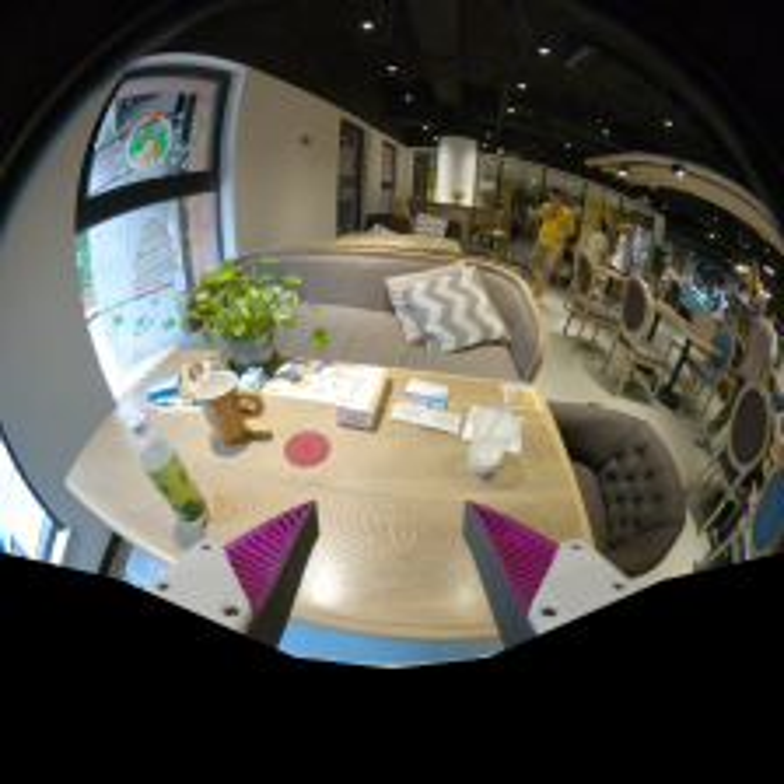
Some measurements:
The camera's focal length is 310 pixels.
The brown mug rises 12.4 centimetres from the tabletop.
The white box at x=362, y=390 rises 5.0 centimetres from the tabletop.
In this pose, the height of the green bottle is 21.5 centimetres.
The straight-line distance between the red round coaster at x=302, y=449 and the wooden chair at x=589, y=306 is 285.4 centimetres.
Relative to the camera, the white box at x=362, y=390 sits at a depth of 63.8 centimetres.
